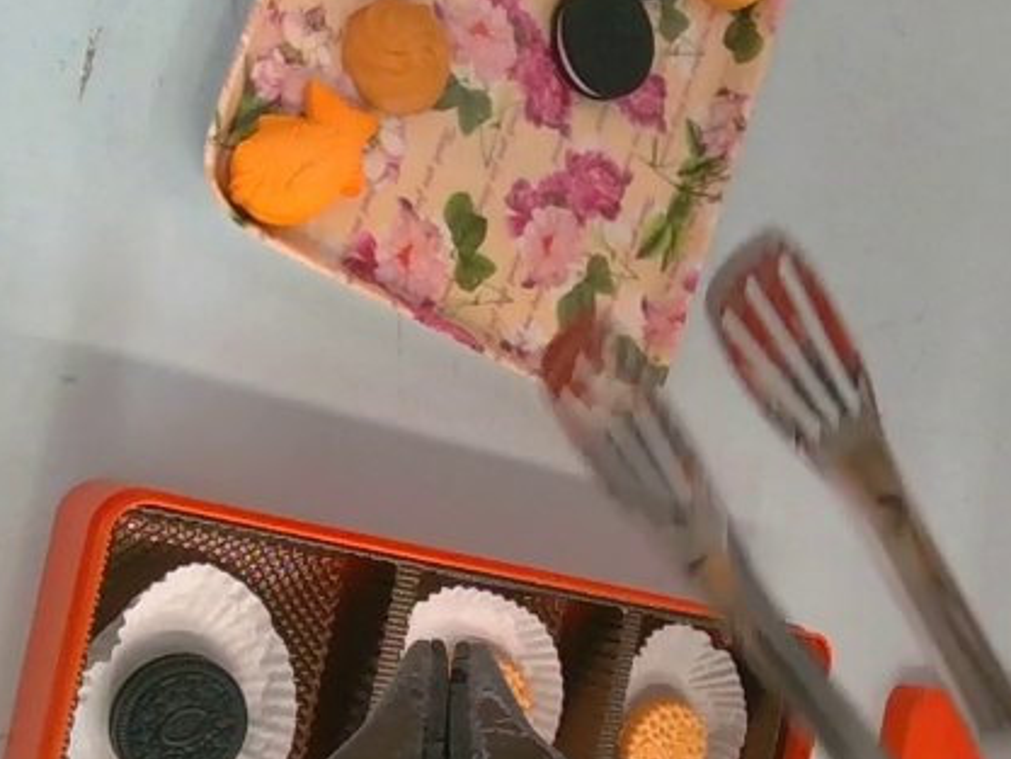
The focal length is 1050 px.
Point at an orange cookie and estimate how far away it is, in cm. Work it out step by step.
Location: (393, 37)
Edge pixels: (355, 82), (442, 30)
Apparent size = √((442 − 355)² + (82 − 30)²) = 101 px
Physical size ≈ 3.8 cm
Distance = focal length × physical size ÷ apparent size = 1050 × 3.8 ÷ 101 = 39.5 cm
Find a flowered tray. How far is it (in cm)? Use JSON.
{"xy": [529, 217], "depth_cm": 41.8}
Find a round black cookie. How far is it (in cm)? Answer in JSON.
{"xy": [180, 709], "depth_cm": 34.8}
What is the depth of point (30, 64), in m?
0.32
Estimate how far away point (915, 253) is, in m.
0.55
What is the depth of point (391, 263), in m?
0.39
